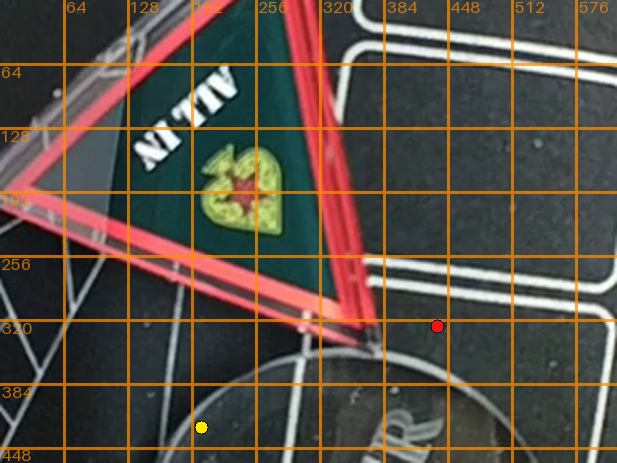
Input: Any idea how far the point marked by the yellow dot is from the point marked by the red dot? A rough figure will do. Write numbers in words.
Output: Four centimetres
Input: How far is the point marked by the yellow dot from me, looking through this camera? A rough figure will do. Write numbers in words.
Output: Ten centimetres
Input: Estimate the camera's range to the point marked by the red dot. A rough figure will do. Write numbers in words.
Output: Ten centimetres
